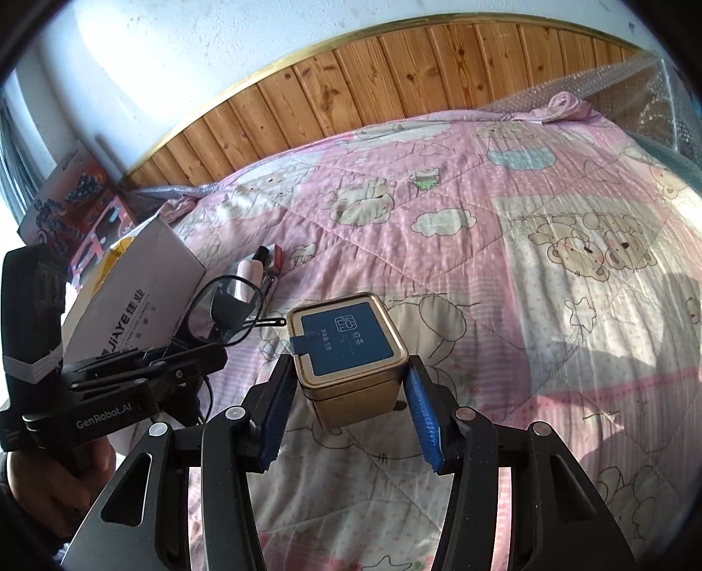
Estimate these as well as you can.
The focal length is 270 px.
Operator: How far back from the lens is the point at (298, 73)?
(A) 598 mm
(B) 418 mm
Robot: B
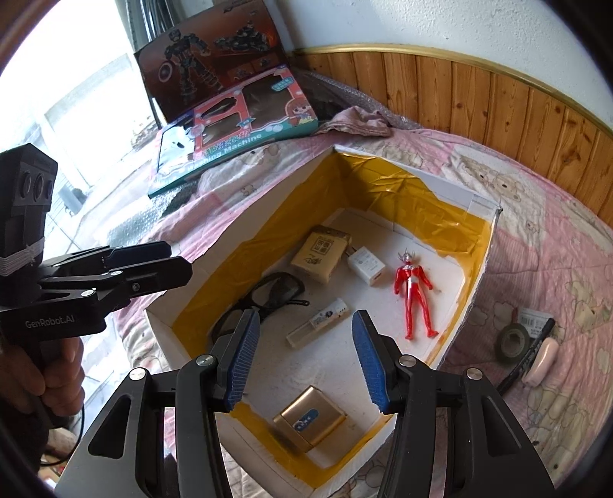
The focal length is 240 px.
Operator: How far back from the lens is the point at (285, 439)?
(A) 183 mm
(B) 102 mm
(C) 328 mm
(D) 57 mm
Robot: A
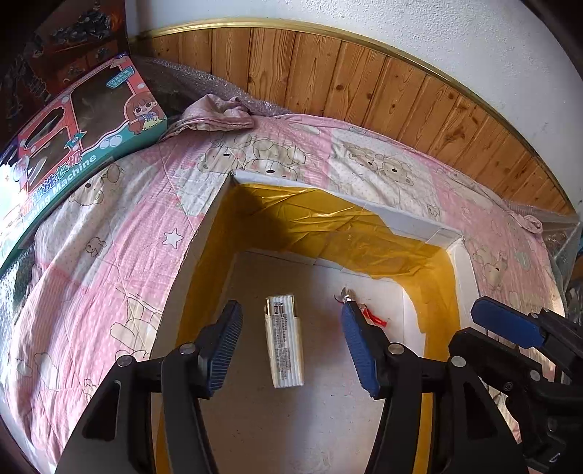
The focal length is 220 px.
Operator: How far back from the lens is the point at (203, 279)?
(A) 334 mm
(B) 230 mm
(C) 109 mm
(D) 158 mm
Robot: D
